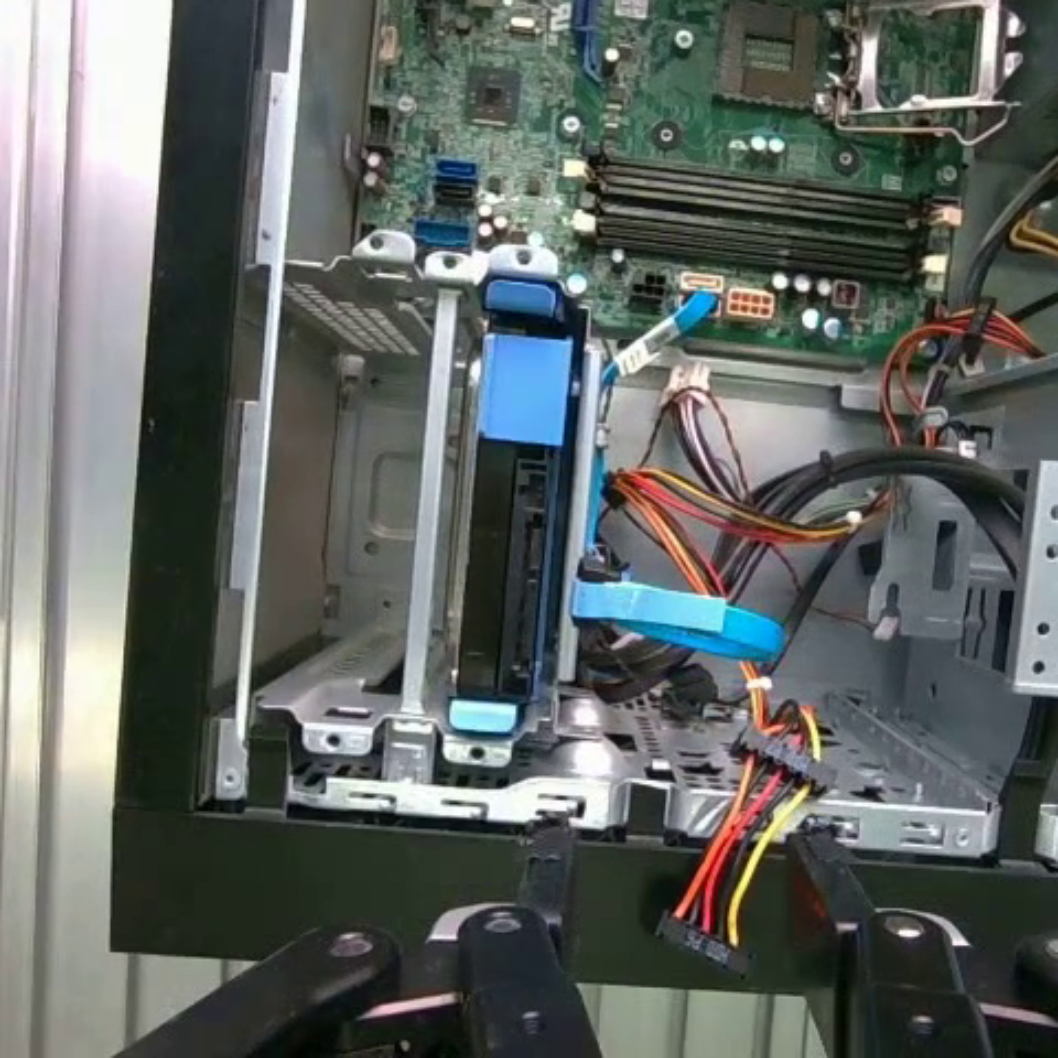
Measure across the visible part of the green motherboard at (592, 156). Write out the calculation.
Physical size ≈ 24.1 cm
Edge pixels: (364, 136), (957, 190)
Apparent size = √((957 − 364)² + (190 − 136)²) = 595 px
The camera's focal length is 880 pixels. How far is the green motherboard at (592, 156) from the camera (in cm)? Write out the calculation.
Depth = focal length × physical size ÷ apparent size = 880 × 24.1 ÷ 595 = 35.6 cm
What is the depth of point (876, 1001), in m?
0.091
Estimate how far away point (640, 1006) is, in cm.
38.8
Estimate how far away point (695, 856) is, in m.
0.209
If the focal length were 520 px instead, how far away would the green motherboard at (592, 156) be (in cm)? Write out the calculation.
Depth = focal length × physical size ÷ apparent size = 520 × 24.1 ÷ 595 = 21.1 cm
